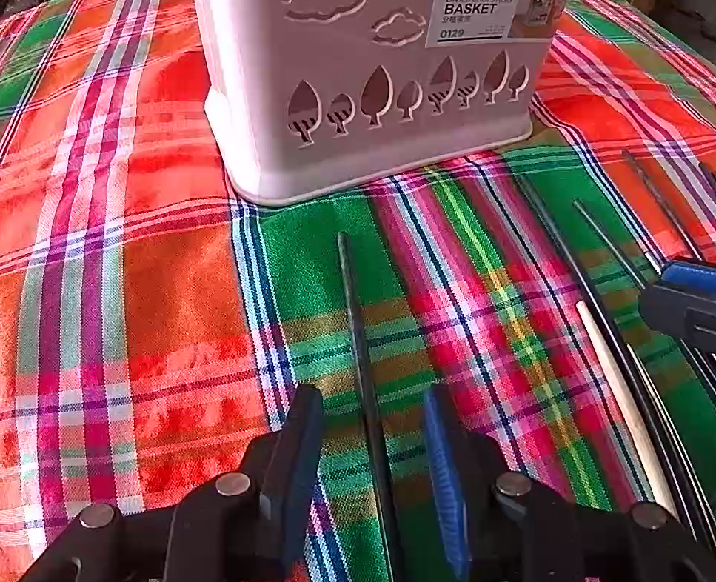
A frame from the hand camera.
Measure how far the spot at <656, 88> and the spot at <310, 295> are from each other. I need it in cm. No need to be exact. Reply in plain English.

In the real scene, the spot at <656, 88> and the spot at <310, 295> are separated by 29cm, point to point.

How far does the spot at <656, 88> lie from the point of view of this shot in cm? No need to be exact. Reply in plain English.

Relative to the camera, the spot at <656, 88> sits at a depth of 25cm.

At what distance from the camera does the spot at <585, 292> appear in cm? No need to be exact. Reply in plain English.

Measured from the camera, the spot at <585, 292> is 15cm away.

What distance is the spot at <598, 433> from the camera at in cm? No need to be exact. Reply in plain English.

The camera sees the spot at <598, 433> at a depth of 12cm.

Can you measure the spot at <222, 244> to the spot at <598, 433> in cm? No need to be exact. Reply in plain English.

distance from the spot at <222, 244> to the spot at <598, 433> is roughly 14cm

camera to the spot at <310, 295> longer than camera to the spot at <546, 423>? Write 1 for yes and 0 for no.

1

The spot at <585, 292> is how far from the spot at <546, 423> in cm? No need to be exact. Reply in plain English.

The Euclidean distance from the spot at <546, 423> to the spot at <585, 292> measures 5cm.

